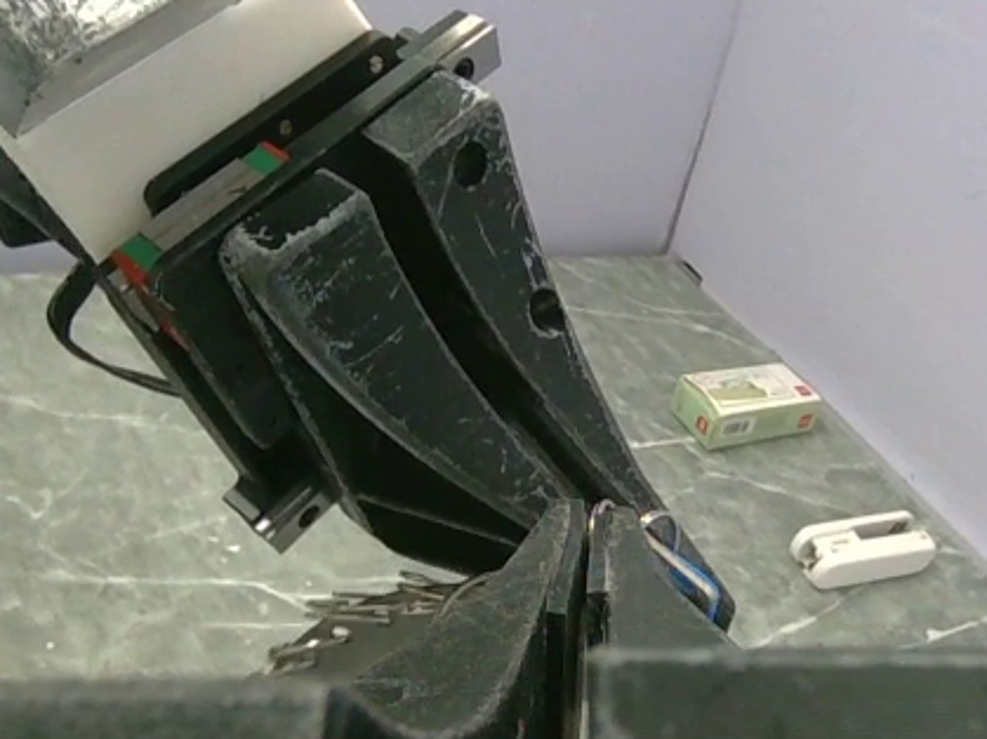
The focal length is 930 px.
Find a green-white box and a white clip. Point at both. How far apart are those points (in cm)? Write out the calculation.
Green-white box: at (750, 403), depth: about 72.1 cm
White clip: at (844, 551), depth: about 62.0 cm
Gap across the image: about 11.2 cm
Depth gap = 72.1 - 62.0 = 10.1 cm
Distance = sqrt(gap across the image^2 + depth gap^2) = sqrt(11.2^2 + 10.1^2) = 15.1 cm
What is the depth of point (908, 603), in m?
0.635
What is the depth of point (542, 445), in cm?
18.2
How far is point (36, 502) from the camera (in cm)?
51.4
